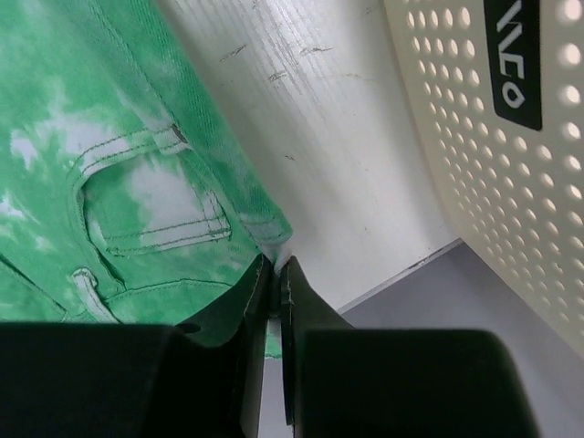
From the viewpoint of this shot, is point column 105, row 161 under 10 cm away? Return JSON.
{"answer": false}
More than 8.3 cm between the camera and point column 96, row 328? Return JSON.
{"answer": false}
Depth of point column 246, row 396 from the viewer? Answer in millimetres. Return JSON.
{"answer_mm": 64}
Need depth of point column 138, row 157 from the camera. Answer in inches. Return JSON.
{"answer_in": 6.8}
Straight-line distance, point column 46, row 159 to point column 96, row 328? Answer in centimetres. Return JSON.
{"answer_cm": 17.1}
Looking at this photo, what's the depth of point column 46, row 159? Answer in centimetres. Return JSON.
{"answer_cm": 16.8}
